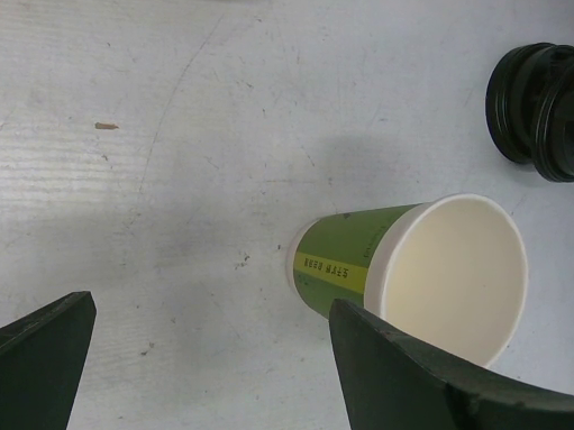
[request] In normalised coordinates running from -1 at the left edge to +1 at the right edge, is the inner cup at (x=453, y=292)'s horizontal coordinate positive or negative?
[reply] positive
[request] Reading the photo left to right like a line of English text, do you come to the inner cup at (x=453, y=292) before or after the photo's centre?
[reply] after
